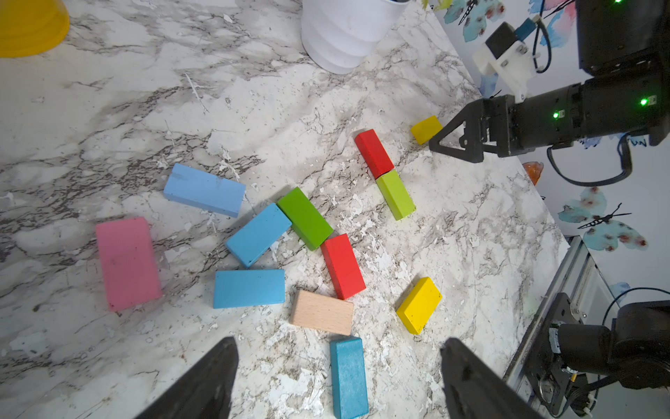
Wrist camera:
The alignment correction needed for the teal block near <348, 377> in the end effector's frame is 9 mm right and 139 mm down.
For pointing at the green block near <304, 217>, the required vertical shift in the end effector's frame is down.
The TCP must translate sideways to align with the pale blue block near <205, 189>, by 118 mm left.
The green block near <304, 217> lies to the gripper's left.
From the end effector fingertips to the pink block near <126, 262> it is 172 mm.
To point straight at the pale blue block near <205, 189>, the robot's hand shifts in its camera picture up.
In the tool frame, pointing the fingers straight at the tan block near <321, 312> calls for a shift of 15 mm left and 93 mm down.
